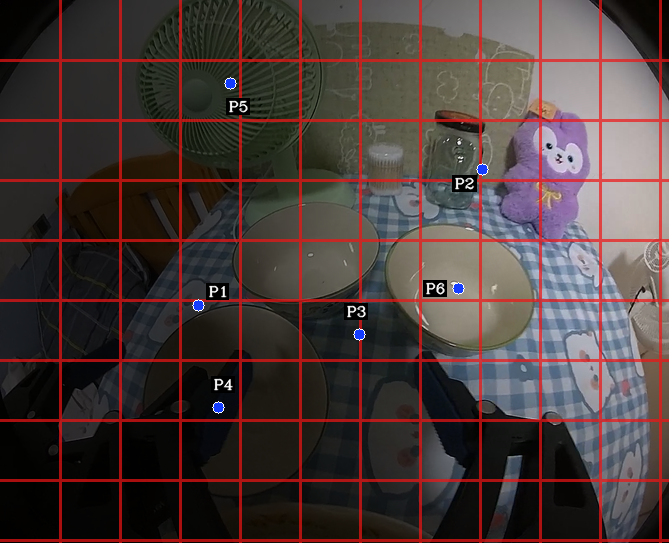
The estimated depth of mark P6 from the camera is 220 millimeters.
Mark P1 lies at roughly 268 millimeters from the camera.
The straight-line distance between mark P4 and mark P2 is 491 millimeters.
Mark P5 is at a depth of 154 millimeters.
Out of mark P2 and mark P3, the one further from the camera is mark P2.
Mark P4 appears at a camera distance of 76 millimeters.
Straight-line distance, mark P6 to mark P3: 102 millimeters.
